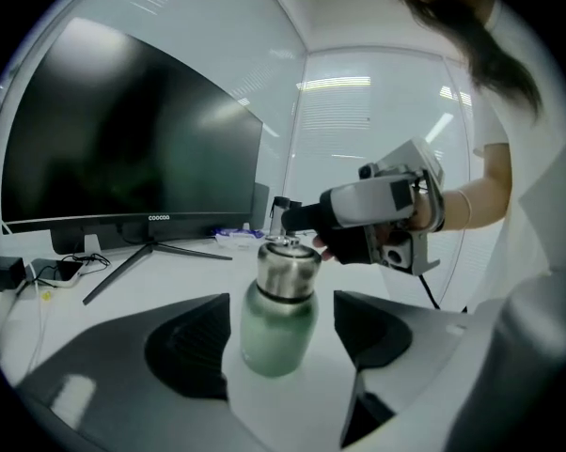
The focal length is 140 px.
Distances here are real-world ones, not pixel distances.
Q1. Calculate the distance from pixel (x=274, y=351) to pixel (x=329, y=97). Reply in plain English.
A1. That's roughly 125 centimetres.

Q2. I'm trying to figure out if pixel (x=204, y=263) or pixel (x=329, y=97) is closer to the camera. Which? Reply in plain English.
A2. Pixel (x=204, y=263).

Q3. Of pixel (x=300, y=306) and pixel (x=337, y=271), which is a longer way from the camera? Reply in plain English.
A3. Pixel (x=337, y=271), by depth.

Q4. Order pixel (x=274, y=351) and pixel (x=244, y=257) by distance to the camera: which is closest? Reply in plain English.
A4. That's pixel (x=274, y=351).

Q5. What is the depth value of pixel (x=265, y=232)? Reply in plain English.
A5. That's 76 centimetres.

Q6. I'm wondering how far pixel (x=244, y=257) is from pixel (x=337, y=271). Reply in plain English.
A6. Approximately 27 centimetres.

